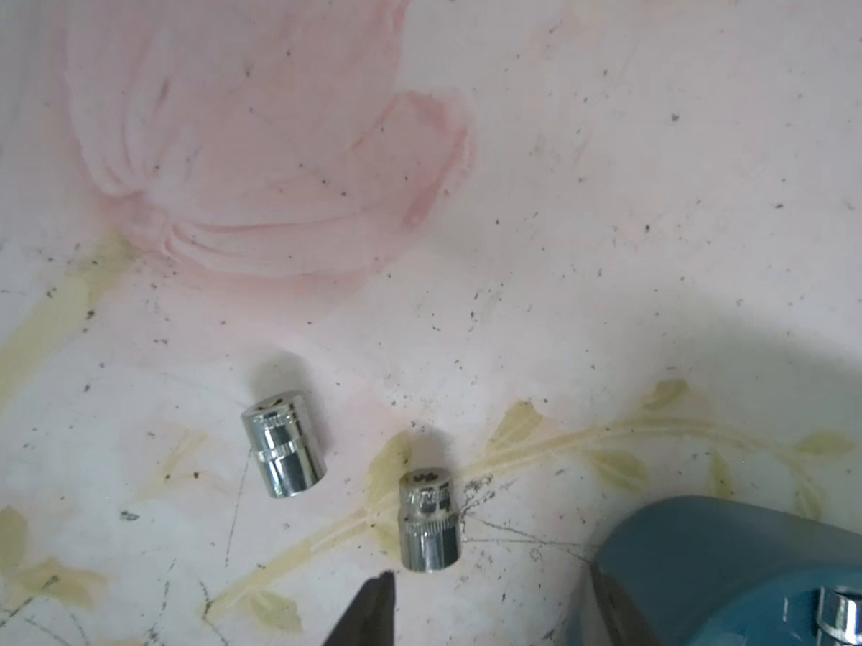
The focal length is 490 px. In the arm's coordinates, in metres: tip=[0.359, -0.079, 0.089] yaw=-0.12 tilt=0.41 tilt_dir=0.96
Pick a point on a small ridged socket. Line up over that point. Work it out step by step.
Small ridged socket: pixel (431, 539)
Spot straight below the gripper: (452, 476)
Offset right in the picture: about -0.008 m
Offset up in the picture: about -0.015 m
Picture right, in the arm's axes = (cos(yaw), sin(yaw)) = (cos(-0.12), sin(-0.12)) = (0.993, -0.120)
Picture up, in the arm's axes = (-sin(yaw), cos(yaw)) = (0.120, 0.993)
Move = offset right * picture right + offset up * picture up = -0.008 * (0.993, -0.120) + (-0.015) * (0.120, 0.993) = (-0.010, -0.014) m
Target = tip + move = (0.359, -0.079) + (-0.010, -0.014) = (0.349, -0.093) m
Length of the move = sqrt((-0.010)^2 + (-0.014)^2) = 0.017 m
Lined up before moving (within 0.02 m)? 0.017 < 0.02, so yes
